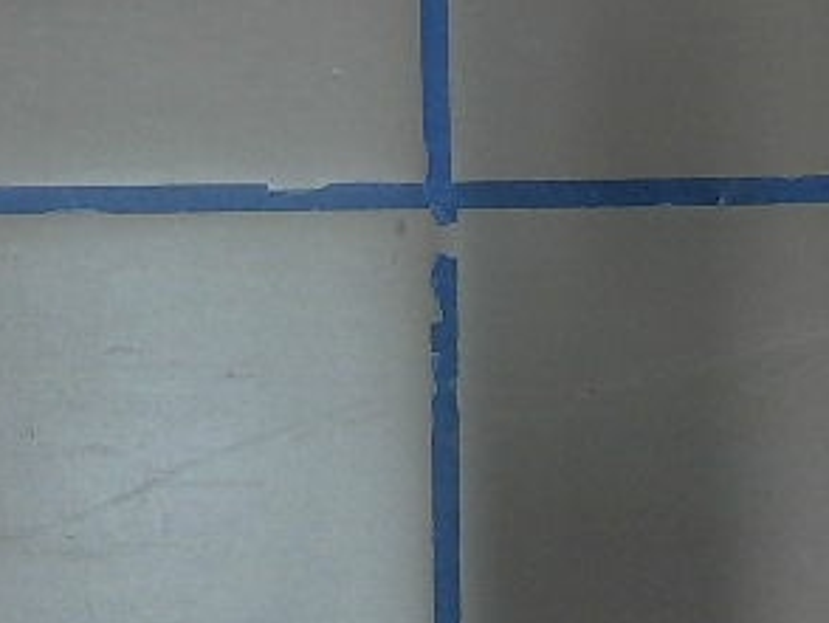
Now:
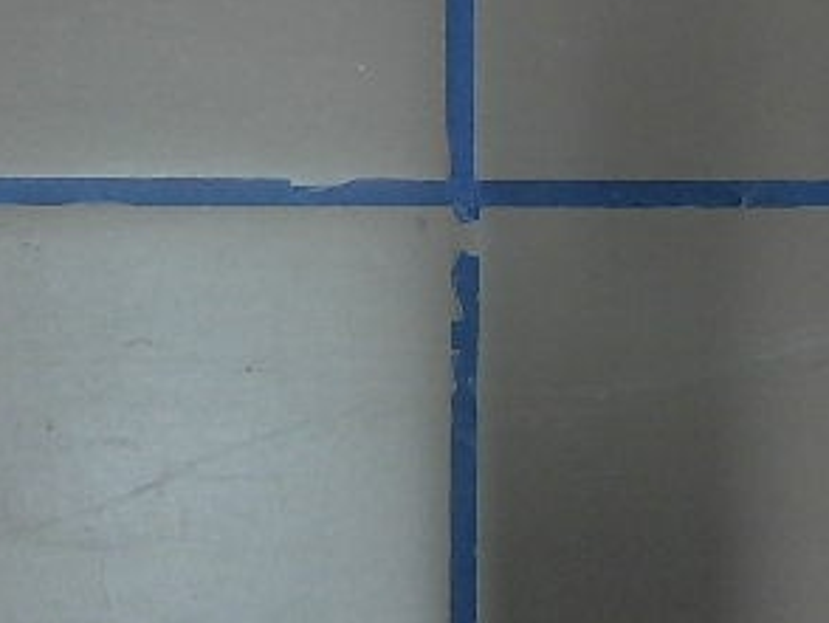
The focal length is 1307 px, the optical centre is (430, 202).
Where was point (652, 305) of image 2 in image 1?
[632, 305]
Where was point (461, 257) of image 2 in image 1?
[439, 260]
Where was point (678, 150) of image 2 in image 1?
[655, 149]
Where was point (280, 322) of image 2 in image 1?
[260, 327]
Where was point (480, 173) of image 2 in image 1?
[457, 175]
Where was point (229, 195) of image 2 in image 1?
[207, 201]
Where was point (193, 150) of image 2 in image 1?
[170, 157]
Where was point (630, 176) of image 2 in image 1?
[607, 175]
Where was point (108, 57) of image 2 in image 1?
[84, 65]
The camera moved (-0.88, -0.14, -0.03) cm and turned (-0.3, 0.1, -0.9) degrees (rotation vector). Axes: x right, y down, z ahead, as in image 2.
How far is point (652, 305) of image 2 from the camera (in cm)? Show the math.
Same point in image 1: (632, 305)
Lens distortion: small
With the camera's turn undone = (632, 305) rotated by (0.3, -0.1, 0.9) degrees = (628, 301)
Disparity in x = 628 - 652 = -24 px
Pixels from centre = 628 - 430 = 198 px
Depth = (focal length * move right - pixels from centre * move ahead) / disparity = (1307 * (-0.88) - 198 * (-0.03)) / (-24) = (-1150.16 - (-5.94)) / (-24) = -1144.22 / (-24) = 47.7 cm
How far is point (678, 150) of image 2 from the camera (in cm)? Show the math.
Same point in image 1: (655, 149)
Lens distortion: small
With the camera's turn undone = (655, 149) rotated by (0.3, -0.1, 0.9) degrees = (654, 146)
Disparity in x = 654 - 678 = -24 px
Pixels from centre = 654 - 430 = 224 px
Depth = (focal length * move right - pixels from centre * move ahead) / disparity = (1307 * (-0.88) - 224 * (-0.03)) / (-24) = (-1150.16 - (-6.72)) / (-24) = -1143.44 / (-24) = 47.6 cm
